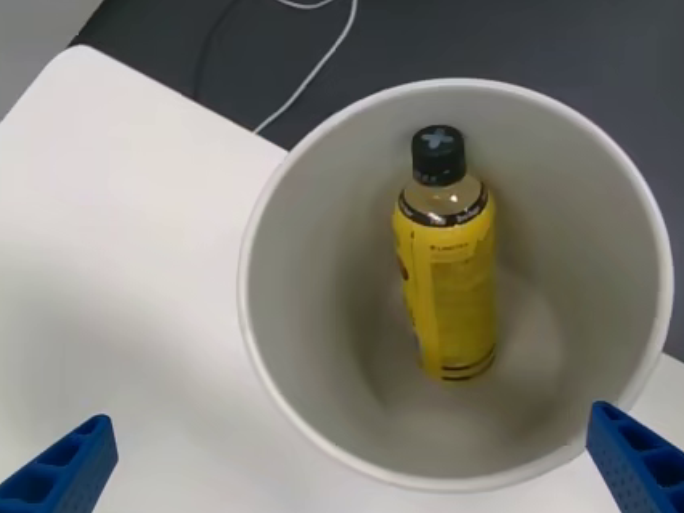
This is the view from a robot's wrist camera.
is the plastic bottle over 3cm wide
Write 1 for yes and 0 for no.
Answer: 1
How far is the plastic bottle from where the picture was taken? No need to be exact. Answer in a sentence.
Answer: Along the camera's viewing axis, the plastic bottle is 39cm out.
